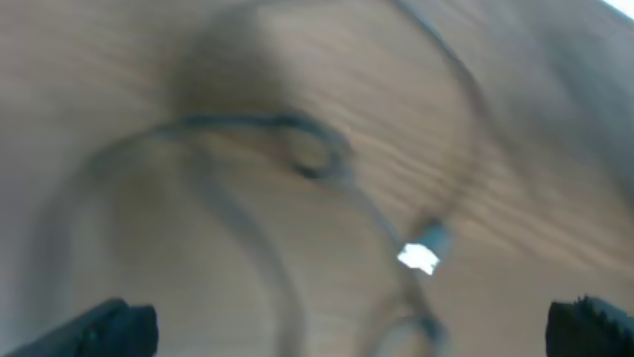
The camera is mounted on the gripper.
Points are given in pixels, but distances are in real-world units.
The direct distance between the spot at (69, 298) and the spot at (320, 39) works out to 23.1 centimeters.
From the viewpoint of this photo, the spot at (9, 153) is 24.8 centimeters away.
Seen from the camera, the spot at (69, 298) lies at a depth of 24.2 centimeters.
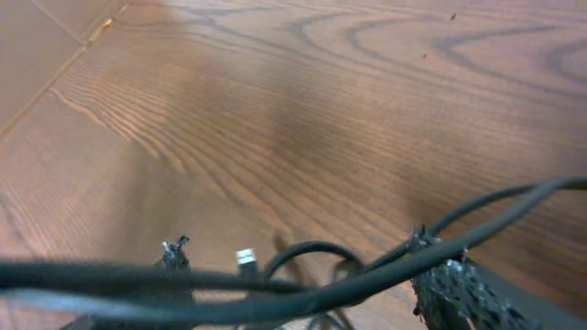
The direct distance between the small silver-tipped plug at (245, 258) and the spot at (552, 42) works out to 33.9 centimeters.
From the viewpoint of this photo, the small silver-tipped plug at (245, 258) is 27.4 centimeters away.
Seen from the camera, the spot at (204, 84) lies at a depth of 42.7 centimeters.
